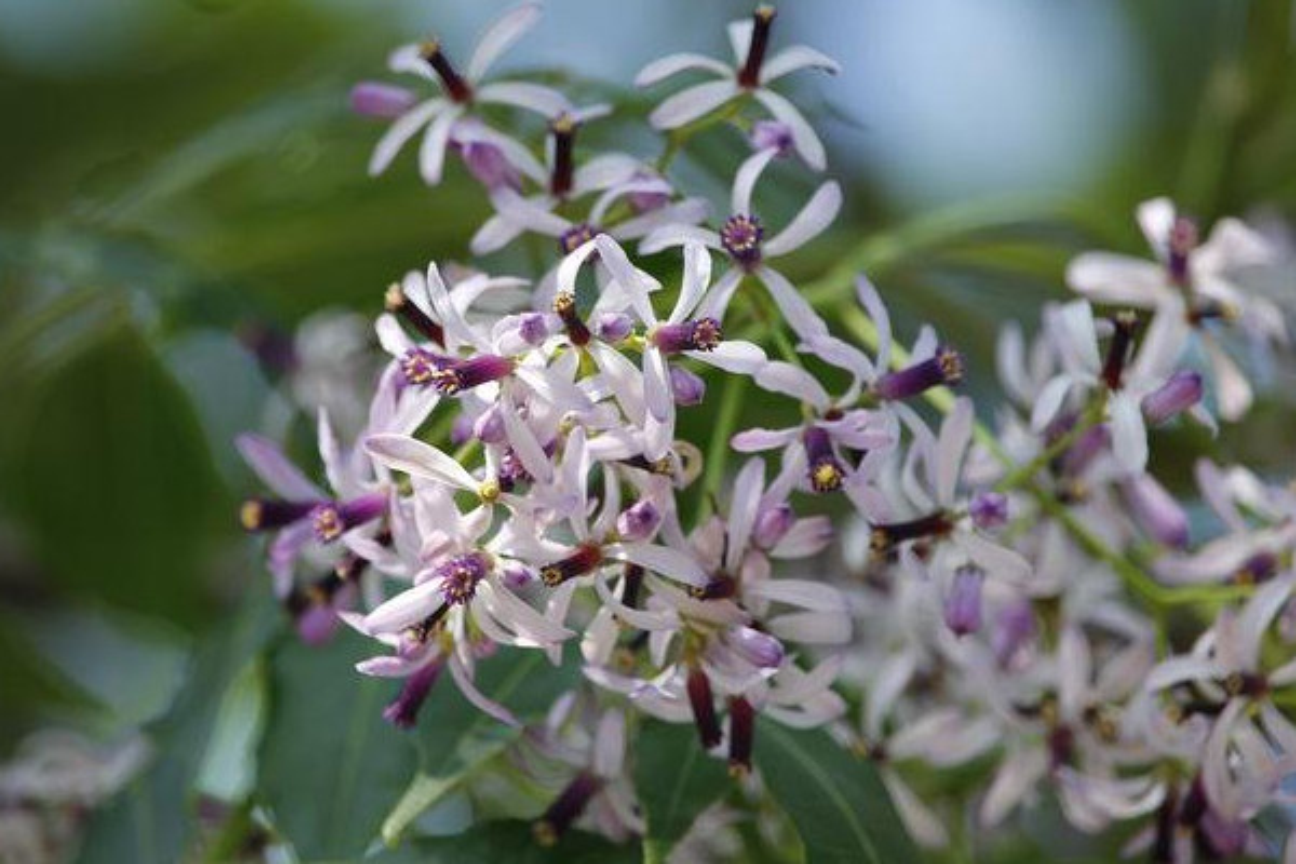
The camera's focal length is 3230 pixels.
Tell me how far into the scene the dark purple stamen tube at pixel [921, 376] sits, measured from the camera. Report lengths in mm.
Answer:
236
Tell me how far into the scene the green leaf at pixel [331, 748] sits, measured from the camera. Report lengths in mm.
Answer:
255
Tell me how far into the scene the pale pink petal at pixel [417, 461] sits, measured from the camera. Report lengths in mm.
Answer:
229
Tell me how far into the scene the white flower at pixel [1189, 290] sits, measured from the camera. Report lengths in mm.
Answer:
278
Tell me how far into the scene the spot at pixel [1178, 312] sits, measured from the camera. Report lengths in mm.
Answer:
276
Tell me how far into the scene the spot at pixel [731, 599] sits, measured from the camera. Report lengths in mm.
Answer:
233
